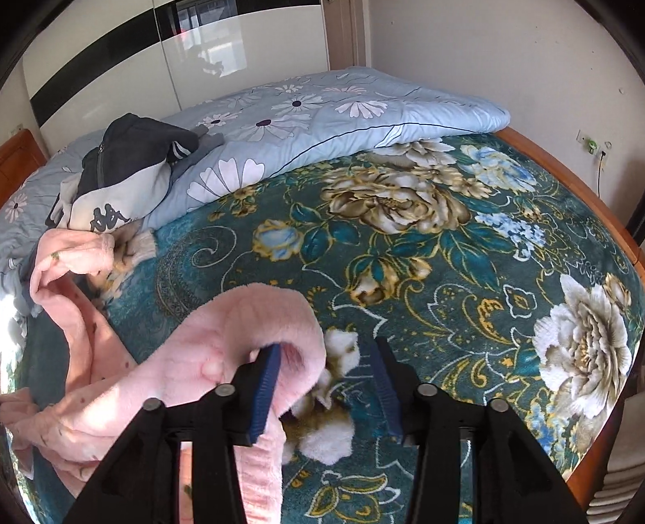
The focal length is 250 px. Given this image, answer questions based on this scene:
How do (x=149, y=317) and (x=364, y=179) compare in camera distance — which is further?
(x=364, y=179)

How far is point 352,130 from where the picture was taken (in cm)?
44.4

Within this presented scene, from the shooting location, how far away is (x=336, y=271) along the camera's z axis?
0.298m

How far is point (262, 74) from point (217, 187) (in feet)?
4.727

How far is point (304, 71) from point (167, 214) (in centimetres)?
158.6

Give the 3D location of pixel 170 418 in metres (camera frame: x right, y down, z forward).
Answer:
(-0.052, 0.052, 0.061)

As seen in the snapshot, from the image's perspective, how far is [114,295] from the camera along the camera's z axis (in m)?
0.325

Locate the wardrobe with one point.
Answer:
(119,66)

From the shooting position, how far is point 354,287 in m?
0.281

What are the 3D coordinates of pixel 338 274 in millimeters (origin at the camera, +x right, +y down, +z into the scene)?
(19, 14, 295)

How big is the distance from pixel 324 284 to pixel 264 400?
0.212m

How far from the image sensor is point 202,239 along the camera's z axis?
37.3 centimetres

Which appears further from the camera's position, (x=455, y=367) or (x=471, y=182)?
(x=471, y=182)

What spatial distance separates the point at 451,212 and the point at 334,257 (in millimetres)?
201

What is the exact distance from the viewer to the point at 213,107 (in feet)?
2.899

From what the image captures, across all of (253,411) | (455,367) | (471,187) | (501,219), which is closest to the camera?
(253,411)

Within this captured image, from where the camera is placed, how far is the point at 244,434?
59 millimetres

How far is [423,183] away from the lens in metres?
0.402
